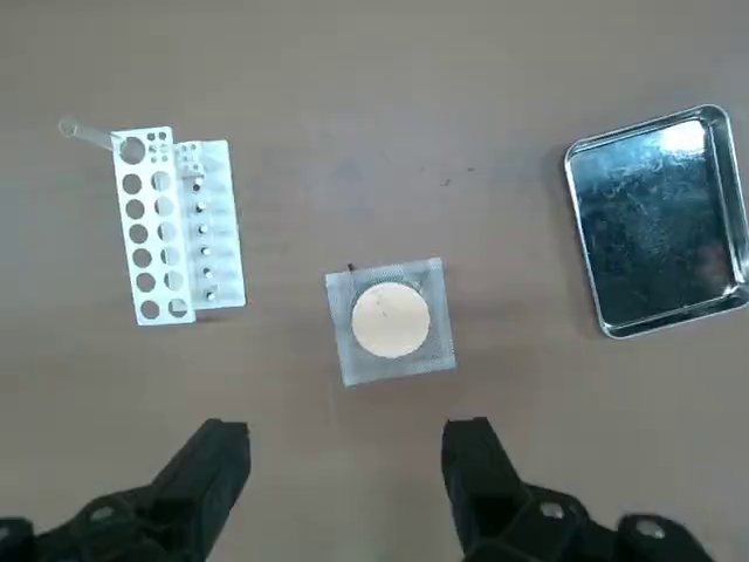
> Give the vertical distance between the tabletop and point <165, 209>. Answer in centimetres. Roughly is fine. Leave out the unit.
10
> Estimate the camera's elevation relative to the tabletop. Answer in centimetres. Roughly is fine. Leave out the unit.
61
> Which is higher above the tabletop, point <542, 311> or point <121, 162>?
point <121, 162>
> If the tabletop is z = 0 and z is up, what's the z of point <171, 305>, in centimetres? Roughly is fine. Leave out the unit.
9
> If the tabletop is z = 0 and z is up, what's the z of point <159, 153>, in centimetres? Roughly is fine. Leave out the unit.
10
